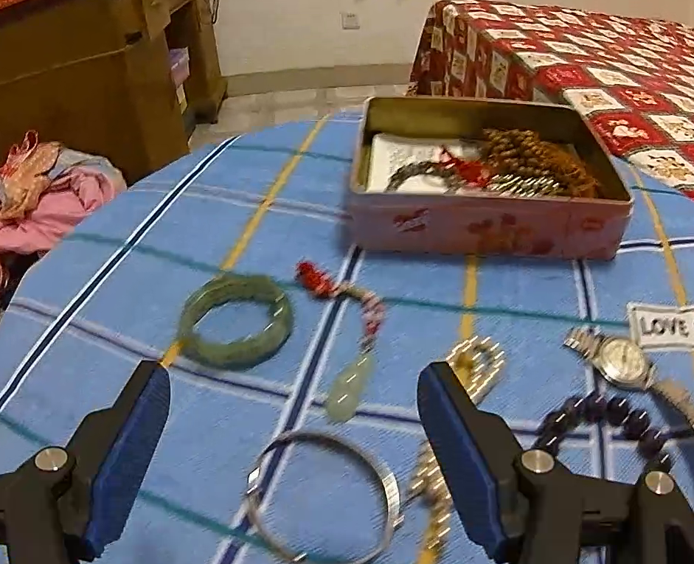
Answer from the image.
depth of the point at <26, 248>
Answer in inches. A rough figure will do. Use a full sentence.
The distance between the lens and the point at <26, 248> is 35 in.
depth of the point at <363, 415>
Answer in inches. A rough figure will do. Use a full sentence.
The distance between the lens and the point at <363, 415> is 9 in.
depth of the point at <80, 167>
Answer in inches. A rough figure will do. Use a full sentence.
The distance between the lens and the point at <80, 167> is 40 in.
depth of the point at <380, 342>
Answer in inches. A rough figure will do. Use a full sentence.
The distance between the lens and the point at <380, 342> is 10 in.
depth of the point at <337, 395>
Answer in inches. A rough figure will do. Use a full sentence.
The distance between the lens and the point at <337, 395> is 9 in.
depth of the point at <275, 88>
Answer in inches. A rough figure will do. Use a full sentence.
The distance between the lens and the point at <275, 88> is 84 in.
